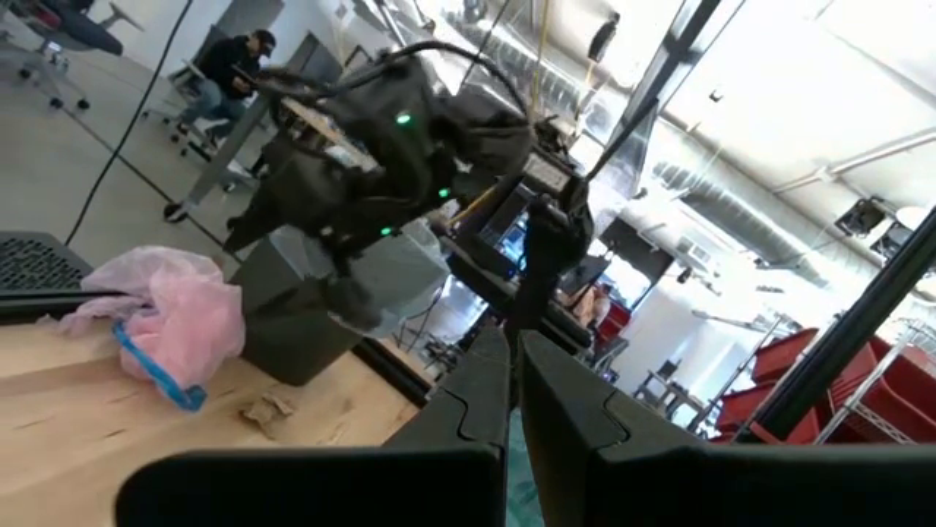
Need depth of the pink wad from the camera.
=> 0.417m or so.
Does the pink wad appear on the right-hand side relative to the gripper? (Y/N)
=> N
